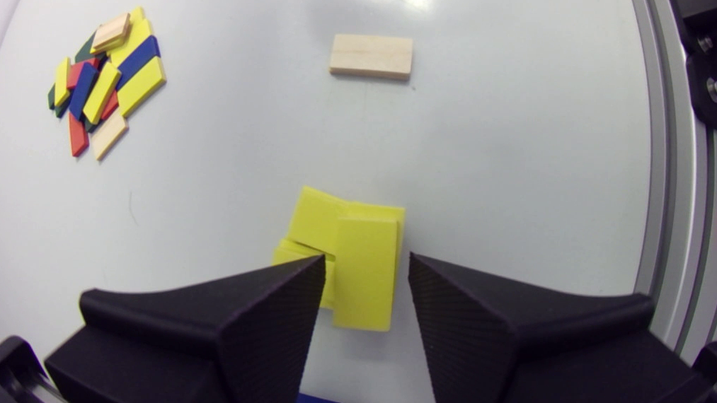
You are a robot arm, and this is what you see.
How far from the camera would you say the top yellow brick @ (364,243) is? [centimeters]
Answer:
11.5 centimeters
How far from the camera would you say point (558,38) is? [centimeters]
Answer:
13.7 centimeters
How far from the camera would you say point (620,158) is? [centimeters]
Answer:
13.3 centimeters
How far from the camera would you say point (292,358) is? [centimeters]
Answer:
8.3 centimeters
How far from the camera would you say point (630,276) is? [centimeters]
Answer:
13.3 centimeters
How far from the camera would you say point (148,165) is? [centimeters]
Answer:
16.9 centimeters
